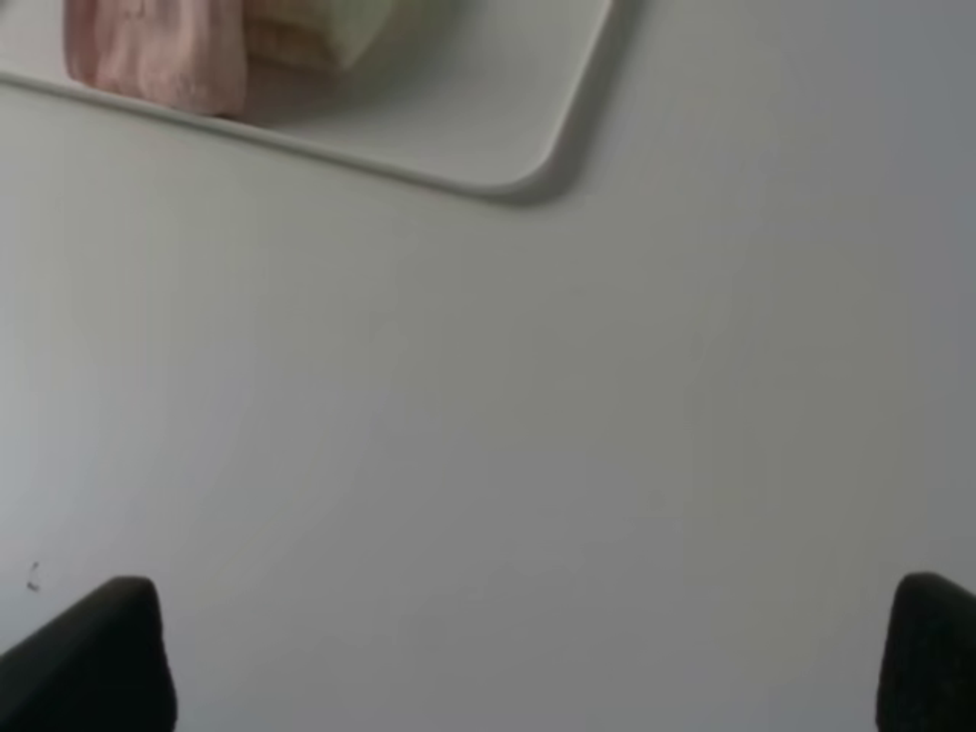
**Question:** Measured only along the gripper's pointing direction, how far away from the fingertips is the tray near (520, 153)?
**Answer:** about 36.5 cm

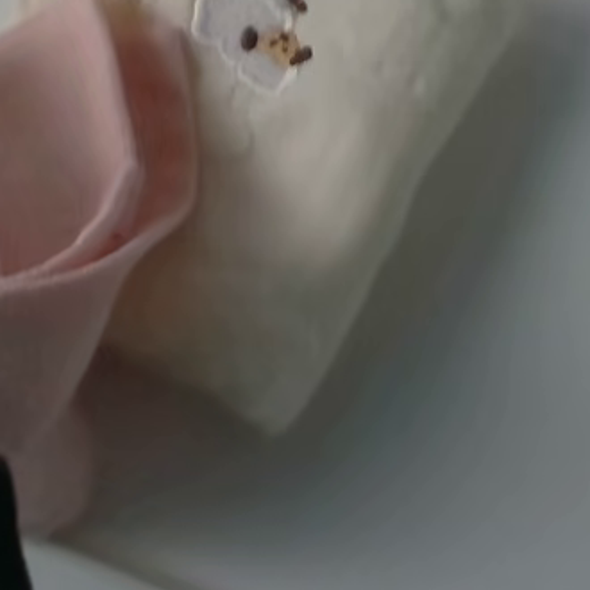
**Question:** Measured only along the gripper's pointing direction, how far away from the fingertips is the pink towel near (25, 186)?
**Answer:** about 17.2 cm

